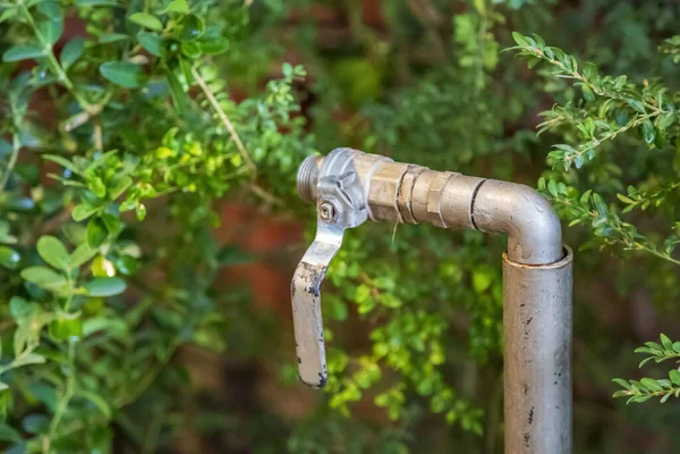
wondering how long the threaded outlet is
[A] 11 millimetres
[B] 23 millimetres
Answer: [B]
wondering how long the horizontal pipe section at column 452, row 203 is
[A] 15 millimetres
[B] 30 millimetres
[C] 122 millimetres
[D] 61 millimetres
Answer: [C]
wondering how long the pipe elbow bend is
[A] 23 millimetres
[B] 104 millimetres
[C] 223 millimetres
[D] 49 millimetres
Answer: [D]
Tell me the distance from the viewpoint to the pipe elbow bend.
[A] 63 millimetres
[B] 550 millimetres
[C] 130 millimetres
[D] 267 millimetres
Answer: [B]
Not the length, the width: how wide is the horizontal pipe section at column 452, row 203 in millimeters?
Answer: 25 millimetres
